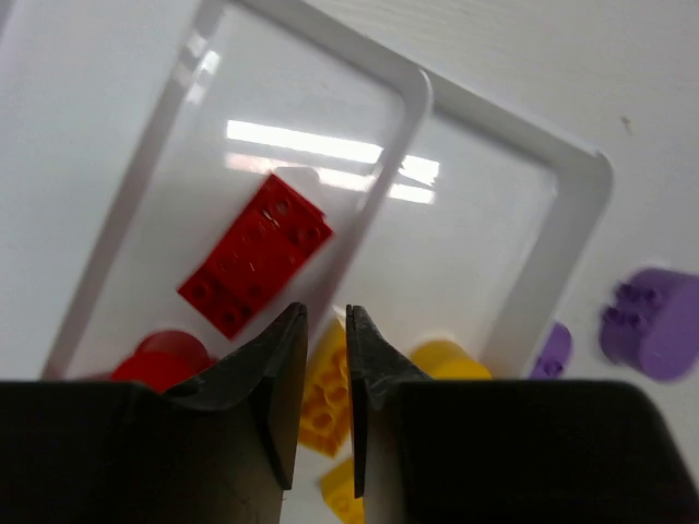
If the camera photo were rotated 360 degrees, which side of the plain purple lego near <649, 333> would the red lego near <280, 228> appear on: left or right?
A. left
B. right
A
To slide the plain purple lego near <649, 333> horizontally in the image until it touches the red lego near <280, 228>, which way does the plain purple lego near <649, 333> move, left or right?
A. right
B. left
B
In standard image coordinates, where y grows downward, which of the red lego near <280, 228> or the plain purple lego near <649, 333> has the larger y value?
A. the plain purple lego
B. the red lego
A
